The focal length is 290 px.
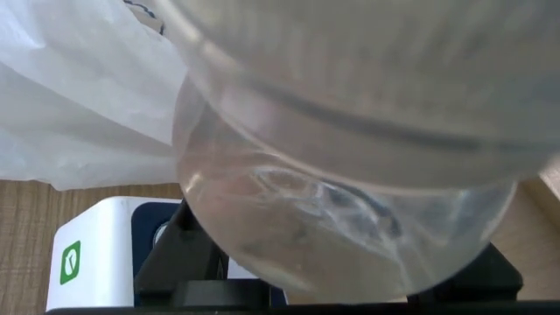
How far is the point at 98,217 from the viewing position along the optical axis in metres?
0.144

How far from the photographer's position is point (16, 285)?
144 mm

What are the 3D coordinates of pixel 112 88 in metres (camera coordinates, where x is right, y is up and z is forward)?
(-0.086, 0.034, 0.146)

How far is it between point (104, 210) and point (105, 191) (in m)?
0.061

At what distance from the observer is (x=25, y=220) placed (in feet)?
0.525

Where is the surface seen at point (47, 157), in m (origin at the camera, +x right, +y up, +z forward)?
(-0.121, -0.002, 0.147)

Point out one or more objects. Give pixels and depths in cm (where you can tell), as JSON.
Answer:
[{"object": "scanner", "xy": [87, 254], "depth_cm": 13.8}, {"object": "shopping bag", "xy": [78, 105], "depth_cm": 15.2}, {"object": "bottle", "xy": [350, 175]}]

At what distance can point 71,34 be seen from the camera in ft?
0.423

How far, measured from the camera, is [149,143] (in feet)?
0.586

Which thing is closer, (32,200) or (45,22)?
(45,22)

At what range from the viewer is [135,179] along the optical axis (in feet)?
0.616

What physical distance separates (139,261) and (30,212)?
0.270ft

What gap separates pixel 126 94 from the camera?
14.8cm

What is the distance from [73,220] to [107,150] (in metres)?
0.042

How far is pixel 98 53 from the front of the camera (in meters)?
0.133

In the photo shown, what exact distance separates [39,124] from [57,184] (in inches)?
1.30
